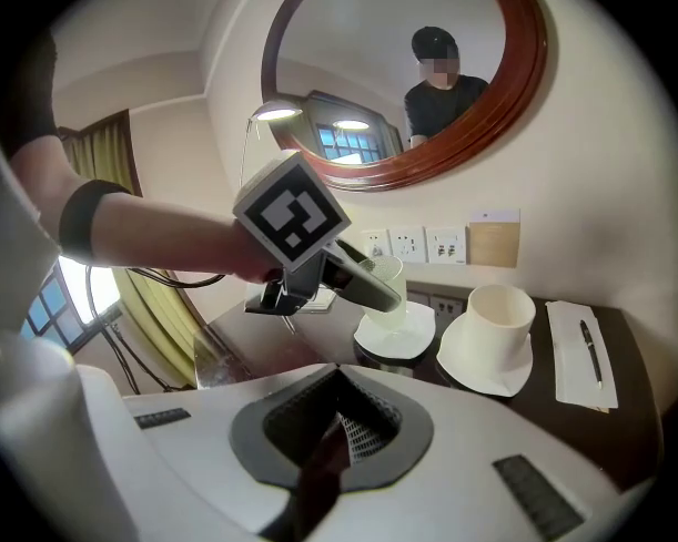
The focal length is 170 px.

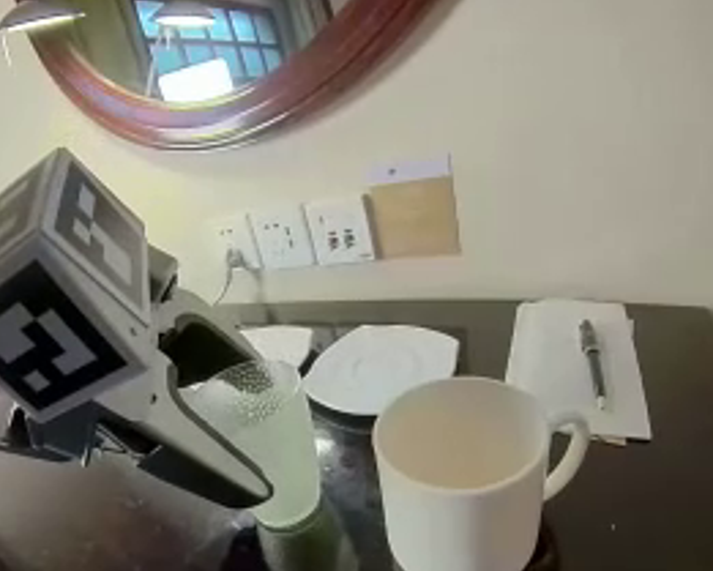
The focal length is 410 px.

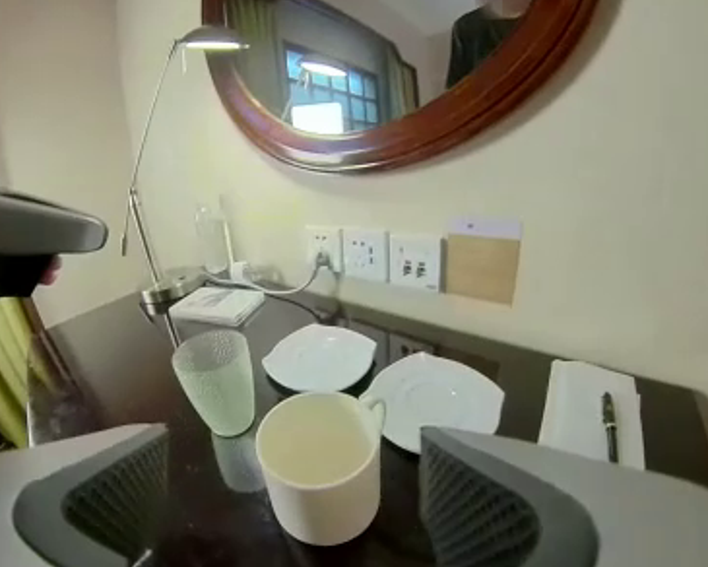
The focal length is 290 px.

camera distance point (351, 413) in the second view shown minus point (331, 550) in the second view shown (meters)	0.116
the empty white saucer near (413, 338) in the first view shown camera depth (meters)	0.254
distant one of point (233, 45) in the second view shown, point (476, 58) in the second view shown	point (233, 45) in the second view shown
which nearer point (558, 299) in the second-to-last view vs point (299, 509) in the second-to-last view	point (299, 509) in the second-to-last view
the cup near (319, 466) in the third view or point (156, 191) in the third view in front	cup near (319, 466) in the third view
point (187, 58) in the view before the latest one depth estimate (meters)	0.532
